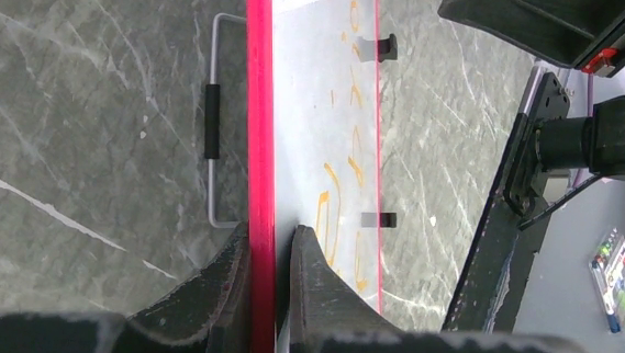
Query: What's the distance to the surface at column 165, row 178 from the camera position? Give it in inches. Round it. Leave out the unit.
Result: 12
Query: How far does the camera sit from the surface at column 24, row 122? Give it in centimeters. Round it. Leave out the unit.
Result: 26
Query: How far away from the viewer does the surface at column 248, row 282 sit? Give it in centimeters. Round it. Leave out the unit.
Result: 9
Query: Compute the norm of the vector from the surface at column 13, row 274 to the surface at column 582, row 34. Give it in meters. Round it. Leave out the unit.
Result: 0.34
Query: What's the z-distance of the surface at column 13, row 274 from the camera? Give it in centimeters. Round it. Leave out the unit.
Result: 26
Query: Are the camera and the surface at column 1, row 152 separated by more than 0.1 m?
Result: Yes.
